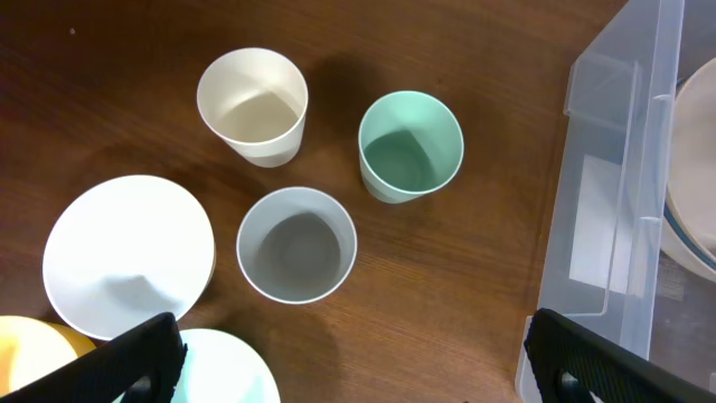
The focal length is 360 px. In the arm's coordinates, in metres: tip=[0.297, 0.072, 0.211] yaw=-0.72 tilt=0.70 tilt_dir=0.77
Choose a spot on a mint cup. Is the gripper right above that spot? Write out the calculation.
Mint cup: pixel (411, 146)
Where the gripper would land: (339, 305)
Gap right in the picture ≈ 0.063 m
Gap up in the picture ≈ 0.142 m
Picture right, in the arm's axes = (cos(yaw), sin(yaw)) = (cos(-0.72), sin(-0.72)) = (0.752, -0.659)
Picture up, in the arm's axes = (-sin(yaw), cos(yaw)) = (0.659, 0.752)
Move = gap right * picture right + gap up * picture up = 0.063 * (0.752, -0.659) + 0.142 * (0.659, 0.752) = (0.141, 0.065) m
Target = tip + move = (0.297, 0.072) + (0.141, 0.065) = (0.438, 0.137) m
Distance to move = sqrt(0.141^2 + 0.065^2) = 0.155 m
Lined up (within 0.02 m)? 0.155 >= 0.02, so no
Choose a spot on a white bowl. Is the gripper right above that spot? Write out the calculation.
White bowl: pixel (128, 262)
Where the gripper would land: (339, 305)
Gap right in the picture ≈ -0.180 m
Gap up in the picture ≈ 0.034 m
Picture right, in the arm's axes = (cos(yaw), sin(yaw)) = (cos(-0.72), sin(-0.72)) = (0.752, -0.659)
Picture up, in the arm's axes = (-sin(yaw), cos(yaw)) = (0.659, 0.752)
Move = gap right * picture right + gap up * picture up = -0.180 * (0.752, -0.659) + 0.034 * (0.659, 0.752) = (-0.113, 0.144) m
Target = tip + move = (0.297, 0.072) + (-0.113, 0.144) = (0.184, 0.216) m
Distance to move = sqrt((-0.113)^2 + 0.144^2) = 0.183 m
Lined up (within 0.02 m)? 0.183 >= 0.02, so no
